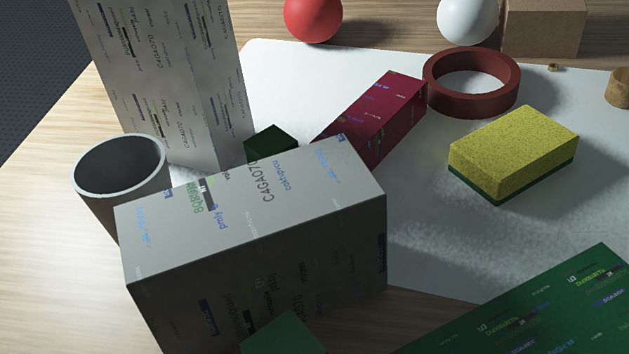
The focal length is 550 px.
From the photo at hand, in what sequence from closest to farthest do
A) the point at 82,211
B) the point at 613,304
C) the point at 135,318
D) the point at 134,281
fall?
the point at 134,281 < the point at 613,304 < the point at 135,318 < the point at 82,211

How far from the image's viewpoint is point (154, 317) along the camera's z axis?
1.067 ft

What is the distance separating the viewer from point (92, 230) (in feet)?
1.55

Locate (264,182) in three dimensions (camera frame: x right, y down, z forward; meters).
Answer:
(-0.032, 0.003, 0.349)

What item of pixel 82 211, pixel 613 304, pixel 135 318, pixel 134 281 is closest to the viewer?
pixel 134 281

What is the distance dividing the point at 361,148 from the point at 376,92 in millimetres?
79

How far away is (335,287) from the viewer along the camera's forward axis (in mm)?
374

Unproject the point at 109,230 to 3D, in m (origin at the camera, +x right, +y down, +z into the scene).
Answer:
(-0.151, 0.040, 0.408)

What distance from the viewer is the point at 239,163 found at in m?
0.52

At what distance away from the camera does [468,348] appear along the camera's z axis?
12.67 inches

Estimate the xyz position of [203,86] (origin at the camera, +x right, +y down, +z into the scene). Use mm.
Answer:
(-90, -74, 448)

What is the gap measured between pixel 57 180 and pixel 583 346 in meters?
0.46

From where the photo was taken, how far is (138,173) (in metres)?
0.44

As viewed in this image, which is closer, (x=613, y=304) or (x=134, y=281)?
(x=134, y=281)

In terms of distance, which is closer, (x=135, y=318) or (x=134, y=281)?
(x=134, y=281)

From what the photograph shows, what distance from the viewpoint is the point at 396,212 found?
454 millimetres

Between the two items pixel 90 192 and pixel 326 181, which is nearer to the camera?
pixel 326 181

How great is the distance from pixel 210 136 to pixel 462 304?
0.804 ft

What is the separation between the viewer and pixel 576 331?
0.32m

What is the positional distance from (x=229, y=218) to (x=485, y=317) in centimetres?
16.6

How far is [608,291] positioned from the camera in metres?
0.34

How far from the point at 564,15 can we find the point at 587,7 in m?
0.14

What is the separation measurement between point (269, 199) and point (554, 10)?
1.288 ft
